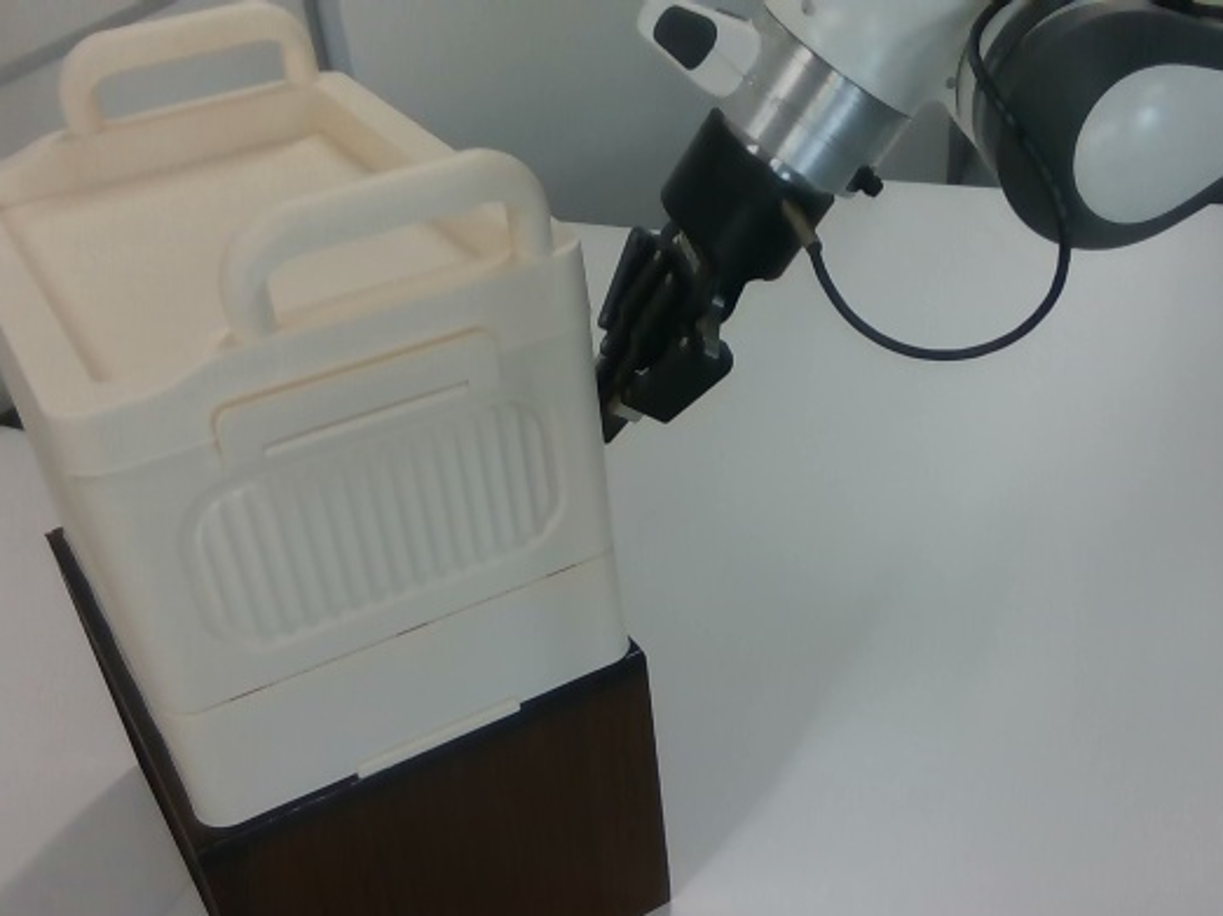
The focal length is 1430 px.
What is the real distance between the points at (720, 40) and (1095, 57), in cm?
17.7
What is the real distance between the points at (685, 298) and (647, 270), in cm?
3.8
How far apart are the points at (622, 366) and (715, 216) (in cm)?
9.8
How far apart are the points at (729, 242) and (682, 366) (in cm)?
6.4
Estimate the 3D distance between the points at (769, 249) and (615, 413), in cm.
12.2
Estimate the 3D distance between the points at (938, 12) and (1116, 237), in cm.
12.7
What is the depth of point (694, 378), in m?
0.713
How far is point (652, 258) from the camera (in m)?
0.739
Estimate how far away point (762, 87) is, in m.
0.658
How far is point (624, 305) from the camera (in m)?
0.754
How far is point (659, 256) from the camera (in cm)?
73.5
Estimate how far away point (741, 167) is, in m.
0.676
